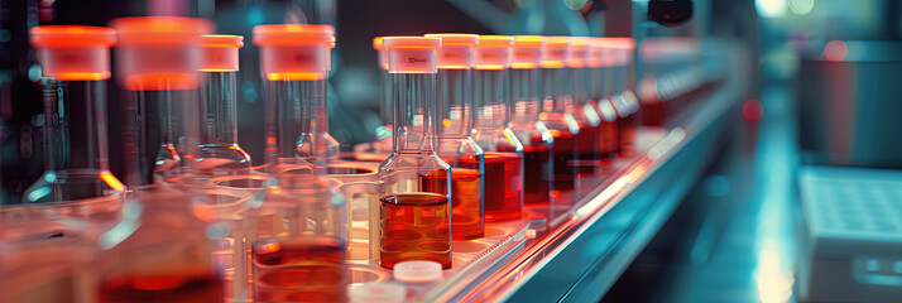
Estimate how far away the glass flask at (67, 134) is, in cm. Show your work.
Edge pixels: (80, 26), (72, 215)
Physical size ≈ 6.1 cm
Apparent size = √((80 − 72)² + (215 − 26)²) = 189 px
Focal length ≈ 990 px
Distance = focal length × physical size ÷ apparent size = 990 × 6.1 ÷ 189 = 32.0 cm
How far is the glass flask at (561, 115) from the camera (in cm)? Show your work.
Edge pixels: (550, 37), (565, 192)
Physical size ≈ 8.7 cm
Apparent size = √((565 − 550)² + (192 − 37)²) = 156 px
Distance = focal length × physical size ÷ apparent size = 990 × 8.7 ÷ 156 = 55.2 cm
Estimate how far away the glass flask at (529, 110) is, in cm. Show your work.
Edge pixels: (523, 36), (538, 205)
Physical size ≈ 8.7 cm
Apparent size = √((538 − 523)² + (205 − 36)²) = 170 px
Distance = focal length × physical size ÷ apparent size = 990 × 8.7 ÷ 170 = 50.7 cm
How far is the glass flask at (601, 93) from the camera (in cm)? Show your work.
Edge pixels: (597, 37), (608, 161)
Physical size ≈ 8.4 cm
Apparent size = √((608 − 597)² + (161 − 37)²) = 124 px
Distance = focal length × physical size ÷ apparent size = 990 × 8.4 ÷ 124 = 67.1 cm
